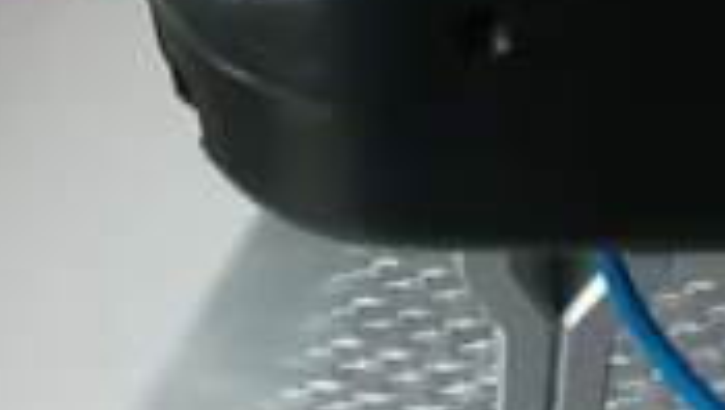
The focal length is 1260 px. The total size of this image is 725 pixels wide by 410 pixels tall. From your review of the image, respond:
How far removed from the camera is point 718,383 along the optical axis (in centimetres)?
41.5

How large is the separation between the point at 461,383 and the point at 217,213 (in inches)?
45.14

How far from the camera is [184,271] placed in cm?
151.4

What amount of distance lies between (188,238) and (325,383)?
1109mm

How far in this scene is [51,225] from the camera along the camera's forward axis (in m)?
1.599

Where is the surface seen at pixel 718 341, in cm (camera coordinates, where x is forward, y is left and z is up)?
(42.7, -12.4, -4.7)

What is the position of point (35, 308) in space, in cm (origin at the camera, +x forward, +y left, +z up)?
(151.2, 38.3, -12.3)

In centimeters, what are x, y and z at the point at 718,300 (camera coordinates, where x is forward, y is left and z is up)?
(44.0, -12.7, -3.3)

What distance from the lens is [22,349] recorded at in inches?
57.94

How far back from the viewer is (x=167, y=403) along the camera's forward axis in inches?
18.45

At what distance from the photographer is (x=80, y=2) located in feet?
6.235

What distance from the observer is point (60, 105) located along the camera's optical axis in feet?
5.753

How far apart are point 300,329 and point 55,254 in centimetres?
114.2

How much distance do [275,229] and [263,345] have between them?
0.194 ft

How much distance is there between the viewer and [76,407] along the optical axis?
1405 mm

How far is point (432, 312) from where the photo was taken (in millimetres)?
468
